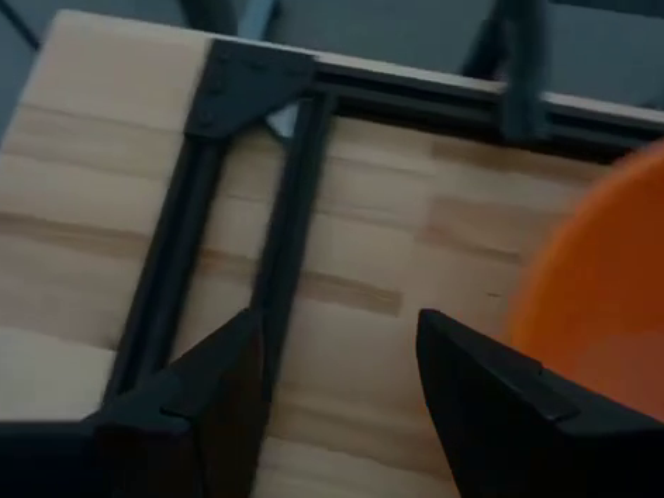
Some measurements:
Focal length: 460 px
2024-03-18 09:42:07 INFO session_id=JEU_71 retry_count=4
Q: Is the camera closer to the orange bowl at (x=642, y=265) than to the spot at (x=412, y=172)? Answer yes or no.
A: Yes
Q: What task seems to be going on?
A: Possibly moving the gripper near a tabletop object
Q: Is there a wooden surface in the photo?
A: Yes, there is a wooden surface.
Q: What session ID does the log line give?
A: JEU_71
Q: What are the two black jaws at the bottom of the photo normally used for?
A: Gripping and holding things
